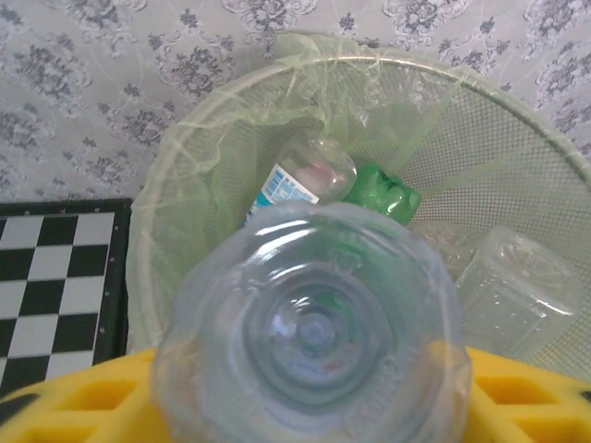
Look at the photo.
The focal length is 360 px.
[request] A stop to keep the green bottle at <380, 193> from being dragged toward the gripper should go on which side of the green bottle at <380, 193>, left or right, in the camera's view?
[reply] left
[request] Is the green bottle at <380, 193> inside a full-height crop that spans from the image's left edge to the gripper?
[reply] no
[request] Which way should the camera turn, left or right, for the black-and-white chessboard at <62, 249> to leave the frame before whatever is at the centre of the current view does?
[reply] right
